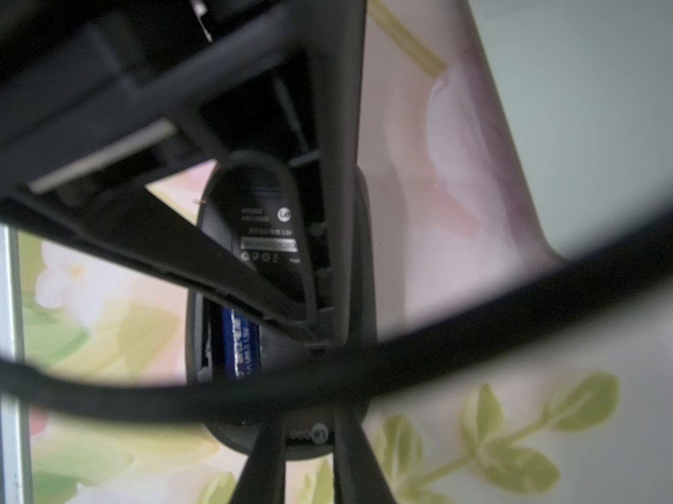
The spot at x=632, y=1 or the spot at x=53, y=95, farther from camera?
A) the spot at x=53, y=95
B) the spot at x=632, y=1
Answer: B
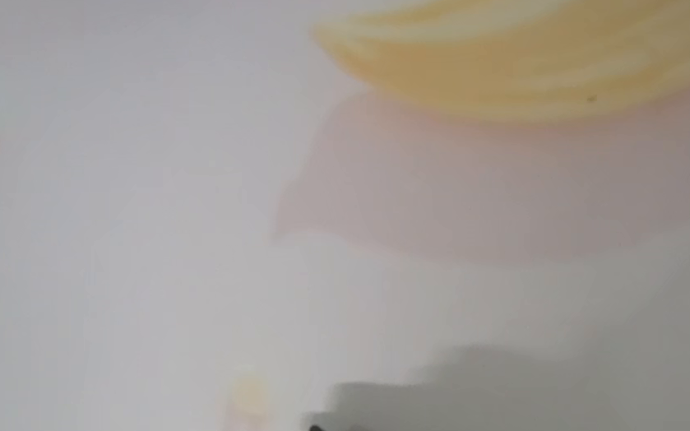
The spot at x=363, y=255 or the spot at x=581, y=397, farther from camera?
A) the spot at x=581, y=397
B) the spot at x=363, y=255
Answer: B
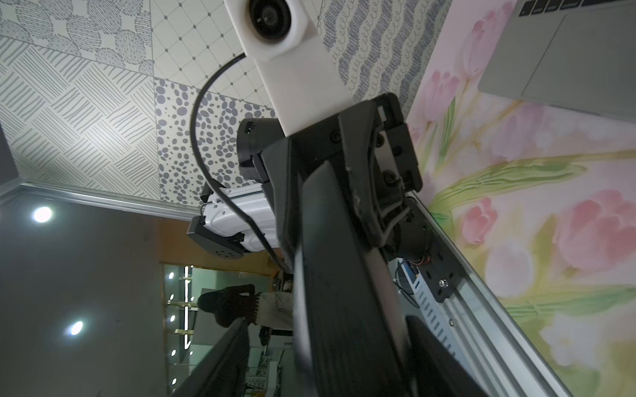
The spot at x=366, y=129 or the spot at x=444, y=58, farther from camera?
A) the spot at x=366, y=129
B) the spot at x=444, y=58
Answer: B
